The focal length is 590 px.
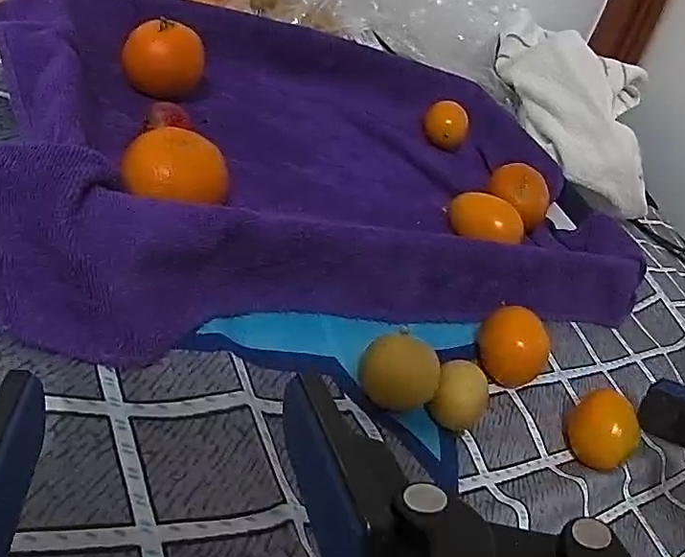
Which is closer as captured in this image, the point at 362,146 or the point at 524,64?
the point at 362,146

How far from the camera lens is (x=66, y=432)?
13.5cm

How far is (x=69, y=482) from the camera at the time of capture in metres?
0.126

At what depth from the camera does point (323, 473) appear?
9.2 cm

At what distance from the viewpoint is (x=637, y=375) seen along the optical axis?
0.309m

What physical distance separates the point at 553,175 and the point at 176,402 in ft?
1.045

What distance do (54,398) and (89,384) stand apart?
1.2cm

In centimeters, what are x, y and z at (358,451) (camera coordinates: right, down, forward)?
(0.4, 2.8, 9.4)

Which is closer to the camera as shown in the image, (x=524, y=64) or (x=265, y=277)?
(x=265, y=277)

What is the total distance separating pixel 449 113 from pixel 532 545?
1.115ft

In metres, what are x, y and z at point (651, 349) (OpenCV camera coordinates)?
(0.203, 0.047, 0.340)

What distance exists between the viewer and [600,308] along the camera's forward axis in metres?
0.323

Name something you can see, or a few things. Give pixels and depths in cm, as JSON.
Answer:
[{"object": "white cloth", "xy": [581, 116], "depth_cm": 46.9}, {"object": "purple towel", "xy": [297, 183], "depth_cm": 27.4}]

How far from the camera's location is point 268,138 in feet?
0.970

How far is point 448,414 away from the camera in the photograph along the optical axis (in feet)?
0.666

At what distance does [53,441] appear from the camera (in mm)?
131

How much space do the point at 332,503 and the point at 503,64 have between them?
565mm

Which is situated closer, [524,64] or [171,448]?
[171,448]
